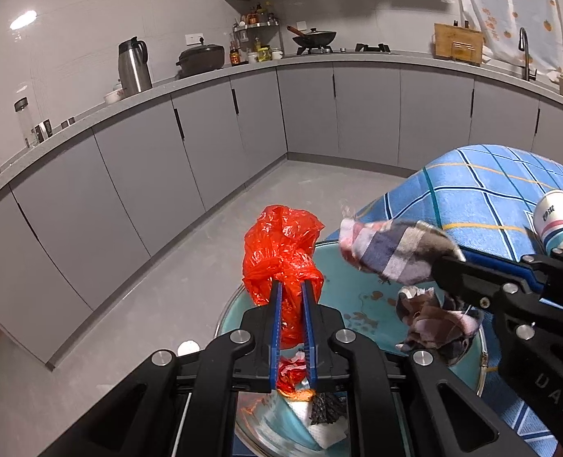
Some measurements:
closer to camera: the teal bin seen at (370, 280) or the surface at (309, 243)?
the surface at (309, 243)
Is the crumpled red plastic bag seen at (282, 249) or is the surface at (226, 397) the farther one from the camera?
the crumpled red plastic bag seen at (282, 249)
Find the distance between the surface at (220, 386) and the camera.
approximately 5.7 centimeters
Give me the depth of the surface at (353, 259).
approximately 12.9 centimeters
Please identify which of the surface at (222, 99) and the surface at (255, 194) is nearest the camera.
the surface at (222, 99)
